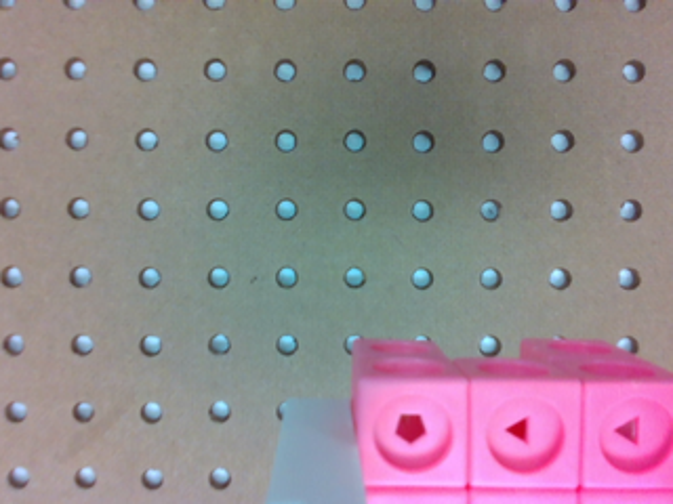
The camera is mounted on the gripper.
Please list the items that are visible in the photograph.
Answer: Pegboard, pink blocks, pale grey piece
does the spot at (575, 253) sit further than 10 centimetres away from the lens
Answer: yep
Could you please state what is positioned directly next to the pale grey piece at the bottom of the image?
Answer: A group of joined pink blocks is next to the pale grey piece.
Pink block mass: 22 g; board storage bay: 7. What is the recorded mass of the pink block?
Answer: The recorded mass of the pink block is 22 g.
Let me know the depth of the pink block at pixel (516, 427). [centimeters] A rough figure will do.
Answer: I'd say 11 centimetres.
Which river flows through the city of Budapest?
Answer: The Danube
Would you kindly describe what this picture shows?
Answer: The picture shows pink interlocking blocks and a pale grey piece at the lower edge, in front of a brown board with a regular grid of round holes.
